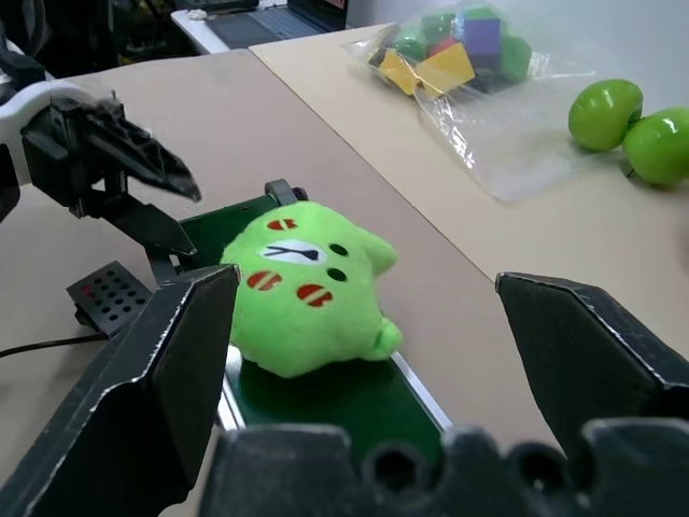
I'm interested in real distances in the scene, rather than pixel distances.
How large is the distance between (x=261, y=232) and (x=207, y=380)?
0.17 m

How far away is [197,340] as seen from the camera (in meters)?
0.07

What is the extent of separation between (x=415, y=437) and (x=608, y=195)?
0.36 meters

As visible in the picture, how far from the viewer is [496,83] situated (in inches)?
22.14

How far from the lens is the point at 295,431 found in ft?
0.17

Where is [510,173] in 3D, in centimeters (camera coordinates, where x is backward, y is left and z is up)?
(-44.6, -18.2, 8.8)

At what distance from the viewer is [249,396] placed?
0.731 ft

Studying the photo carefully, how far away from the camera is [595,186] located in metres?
0.44

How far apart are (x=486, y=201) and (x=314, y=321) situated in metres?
0.27

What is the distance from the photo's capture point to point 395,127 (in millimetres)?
502

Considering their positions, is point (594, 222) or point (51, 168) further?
point (594, 222)

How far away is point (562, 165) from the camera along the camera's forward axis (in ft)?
1.50

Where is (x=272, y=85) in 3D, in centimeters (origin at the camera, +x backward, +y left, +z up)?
(-55.9, 8.7, 22.7)

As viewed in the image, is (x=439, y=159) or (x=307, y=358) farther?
(x=439, y=159)

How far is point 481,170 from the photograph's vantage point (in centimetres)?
44.6

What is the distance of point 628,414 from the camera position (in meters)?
0.06

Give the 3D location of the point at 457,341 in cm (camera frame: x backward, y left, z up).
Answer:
(-30.4, -8.5, -6.1)

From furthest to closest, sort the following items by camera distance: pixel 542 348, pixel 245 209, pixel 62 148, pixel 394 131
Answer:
1. pixel 394 131
2. pixel 245 209
3. pixel 62 148
4. pixel 542 348

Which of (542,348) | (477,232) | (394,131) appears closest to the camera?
(542,348)

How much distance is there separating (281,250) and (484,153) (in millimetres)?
324

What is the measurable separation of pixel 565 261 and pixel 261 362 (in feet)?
0.92

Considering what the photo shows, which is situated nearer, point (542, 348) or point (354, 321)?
point (542, 348)
